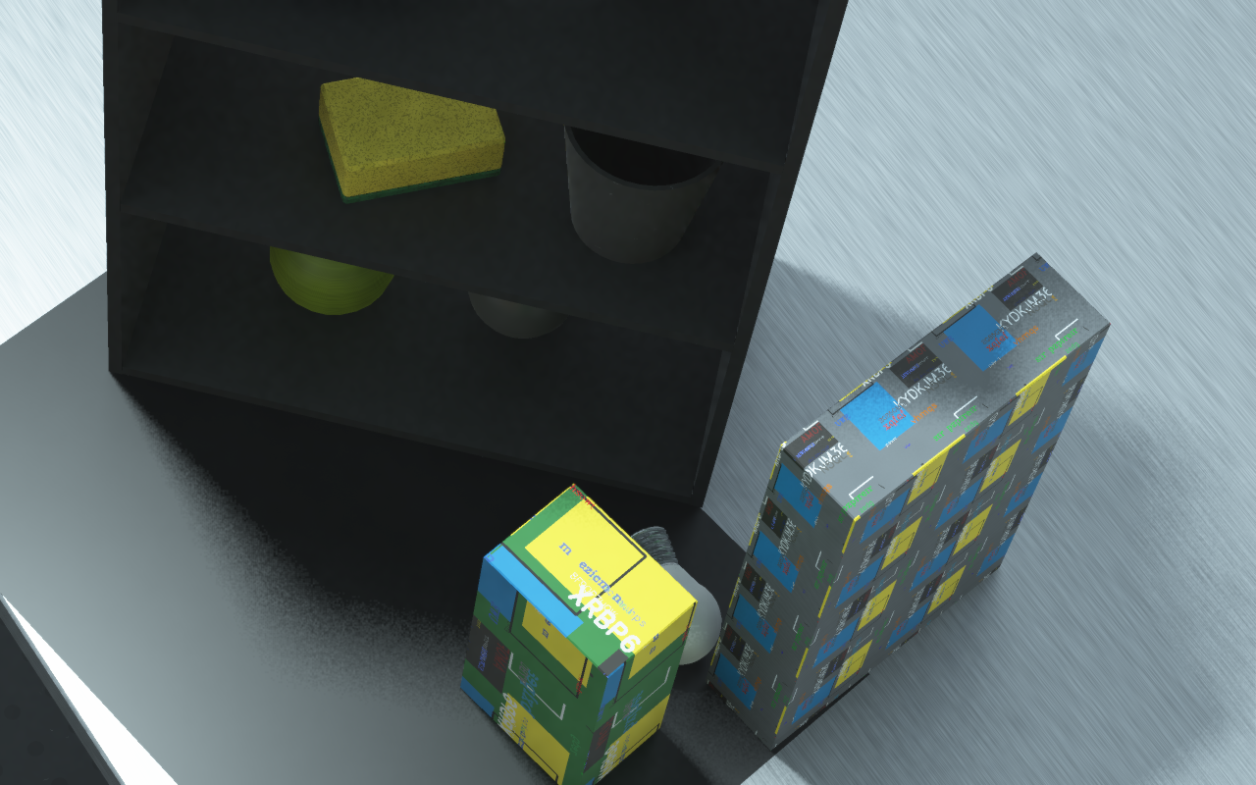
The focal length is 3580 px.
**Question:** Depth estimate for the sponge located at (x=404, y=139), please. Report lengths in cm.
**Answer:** 193 cm

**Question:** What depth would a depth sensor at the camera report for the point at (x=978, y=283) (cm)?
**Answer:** 219 cm

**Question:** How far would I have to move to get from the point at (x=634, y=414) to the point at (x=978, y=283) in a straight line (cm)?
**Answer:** 24 cm

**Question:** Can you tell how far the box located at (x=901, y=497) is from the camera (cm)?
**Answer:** 181 cm

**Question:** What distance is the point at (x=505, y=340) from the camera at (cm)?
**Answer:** 213 cm

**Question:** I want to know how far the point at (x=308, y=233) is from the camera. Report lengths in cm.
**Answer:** 194 cm

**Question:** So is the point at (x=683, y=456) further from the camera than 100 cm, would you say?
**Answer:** yes

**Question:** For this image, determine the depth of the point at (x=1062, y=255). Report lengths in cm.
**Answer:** 221 cm

